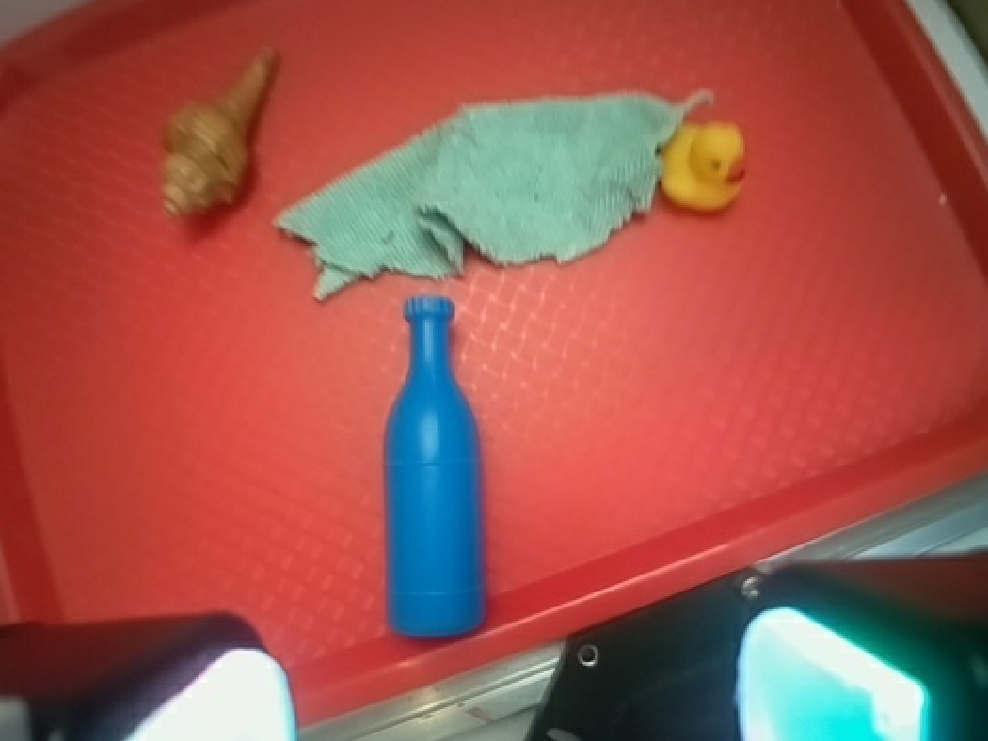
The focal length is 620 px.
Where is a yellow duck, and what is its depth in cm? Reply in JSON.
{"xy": [706, 153], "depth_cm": 21.3}
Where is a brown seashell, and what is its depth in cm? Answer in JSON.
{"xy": [207, 134], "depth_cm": 21.3}
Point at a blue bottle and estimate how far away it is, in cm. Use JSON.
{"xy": [433, 463], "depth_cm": 19.5}
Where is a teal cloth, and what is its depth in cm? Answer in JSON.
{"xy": [529, 181], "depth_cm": 22.9}
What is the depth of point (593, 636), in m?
0.201
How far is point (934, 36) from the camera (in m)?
0.253
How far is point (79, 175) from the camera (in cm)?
23.5
